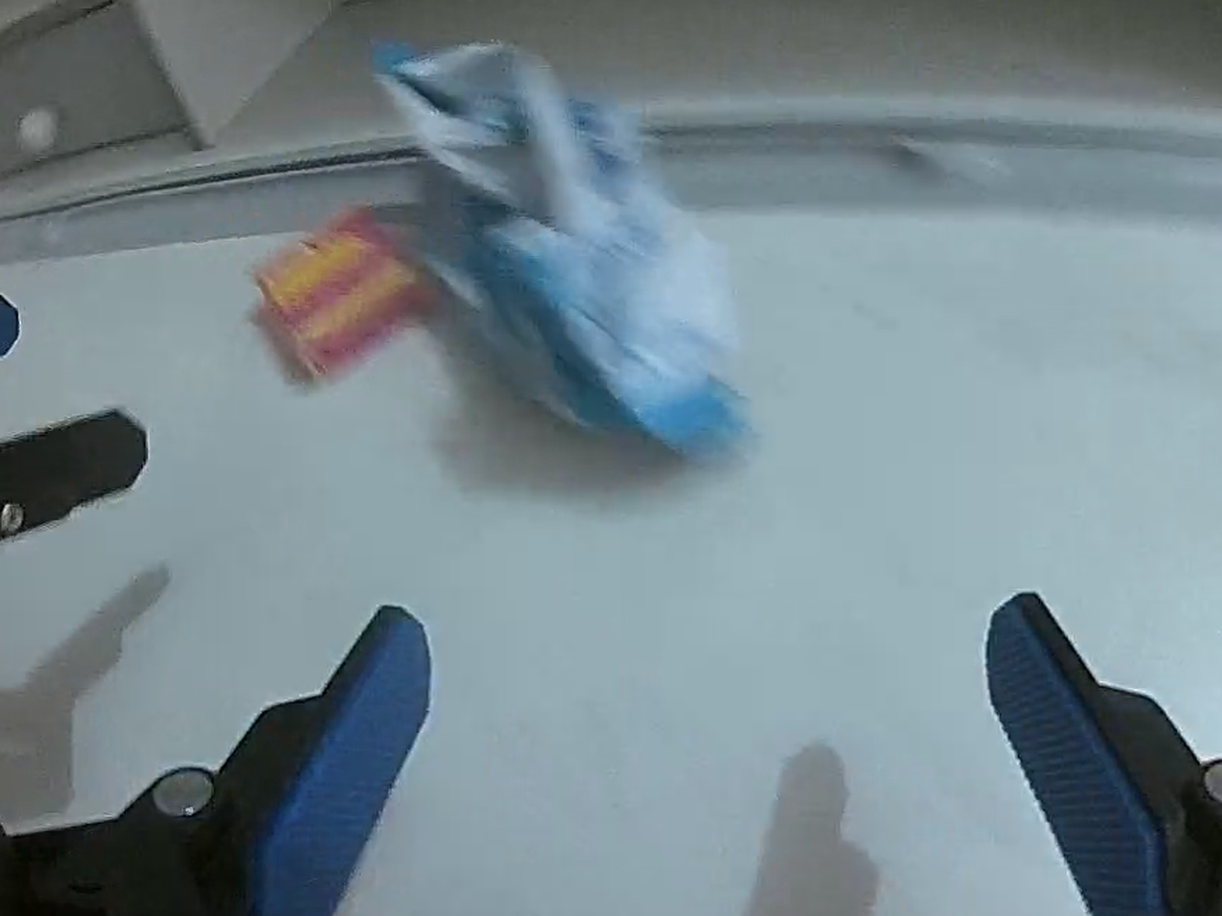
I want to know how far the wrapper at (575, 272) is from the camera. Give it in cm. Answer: 18.8 centimetres
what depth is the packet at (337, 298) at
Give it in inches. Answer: 9.4 inches
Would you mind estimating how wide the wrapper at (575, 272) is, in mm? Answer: 63 millimetres
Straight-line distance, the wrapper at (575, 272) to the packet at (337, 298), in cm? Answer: 9.6 centimetres
